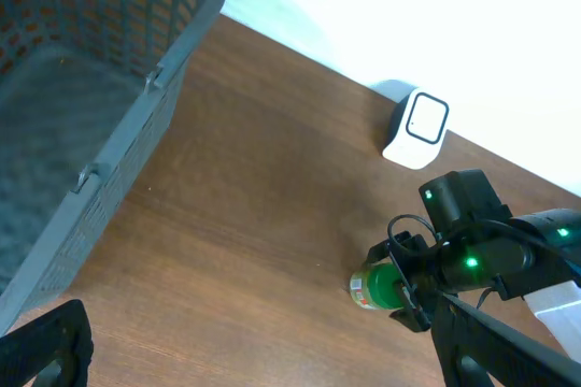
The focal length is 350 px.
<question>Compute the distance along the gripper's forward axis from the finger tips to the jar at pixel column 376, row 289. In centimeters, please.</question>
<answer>30.8 cm</answer>
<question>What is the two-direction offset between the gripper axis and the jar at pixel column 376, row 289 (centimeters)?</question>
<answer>15.6 cm to the right; 26.1 cm down</answer>
